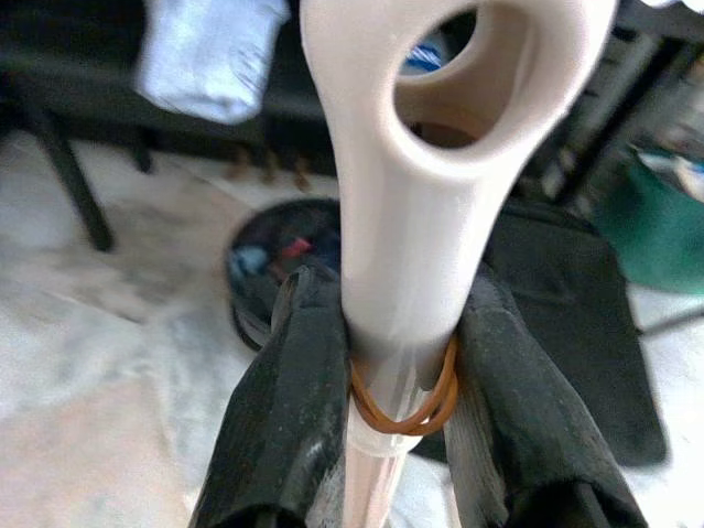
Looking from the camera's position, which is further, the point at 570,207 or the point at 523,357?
the point at 570,207

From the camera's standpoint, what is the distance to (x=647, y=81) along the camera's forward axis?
2.659 ft

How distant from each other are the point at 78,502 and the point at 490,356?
85.2cm

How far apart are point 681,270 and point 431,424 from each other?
4.052ft

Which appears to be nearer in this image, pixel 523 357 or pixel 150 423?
pixel 523 357

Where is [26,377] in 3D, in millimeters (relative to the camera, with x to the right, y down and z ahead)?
(-578, 202, 794)

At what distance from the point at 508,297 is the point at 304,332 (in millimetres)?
35

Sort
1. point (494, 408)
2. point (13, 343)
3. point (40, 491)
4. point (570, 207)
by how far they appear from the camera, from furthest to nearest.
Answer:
1. point (570, 207)
2. point (13, 343)
3. point (40, 491)
4. point (494, 408)

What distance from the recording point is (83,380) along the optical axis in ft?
2.632

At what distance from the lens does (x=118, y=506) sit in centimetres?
69.8

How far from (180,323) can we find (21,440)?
1.004 feet

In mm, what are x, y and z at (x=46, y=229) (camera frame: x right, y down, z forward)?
(-657, -74, 960)

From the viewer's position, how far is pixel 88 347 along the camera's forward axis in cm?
83.6

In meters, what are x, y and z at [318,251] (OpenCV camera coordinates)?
(-0.051, -0.018, 0.688)

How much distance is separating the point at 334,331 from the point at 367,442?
39 mm

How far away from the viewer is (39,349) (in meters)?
0.822

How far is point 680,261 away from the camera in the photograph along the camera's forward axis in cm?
102.8

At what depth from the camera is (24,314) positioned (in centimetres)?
85.2

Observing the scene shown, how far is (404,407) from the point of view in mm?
87

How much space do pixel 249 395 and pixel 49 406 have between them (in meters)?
0.904

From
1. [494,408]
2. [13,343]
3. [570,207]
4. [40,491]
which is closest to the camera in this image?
[494,408]

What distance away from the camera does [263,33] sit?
0.604 meters

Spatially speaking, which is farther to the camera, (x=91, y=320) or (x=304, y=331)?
(x=91, y=320)
